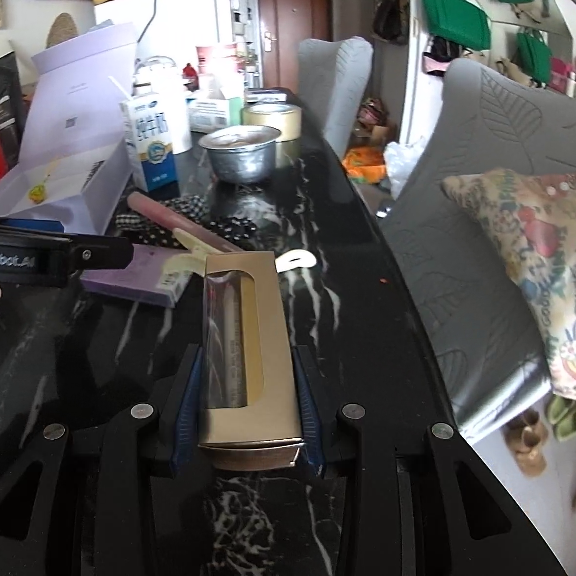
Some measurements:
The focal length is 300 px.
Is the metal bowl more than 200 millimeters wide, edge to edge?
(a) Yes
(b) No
b
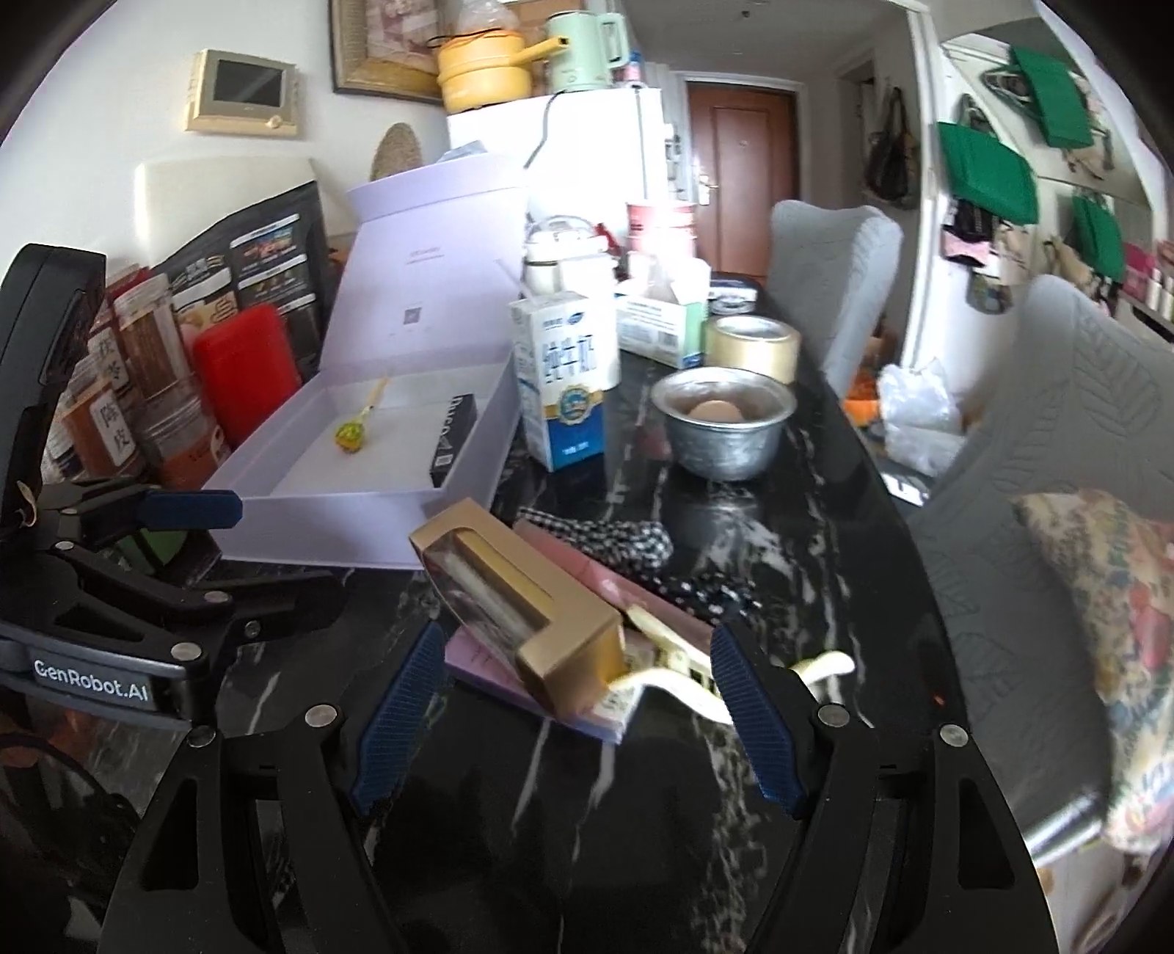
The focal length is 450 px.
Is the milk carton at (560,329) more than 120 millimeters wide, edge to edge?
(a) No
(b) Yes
a
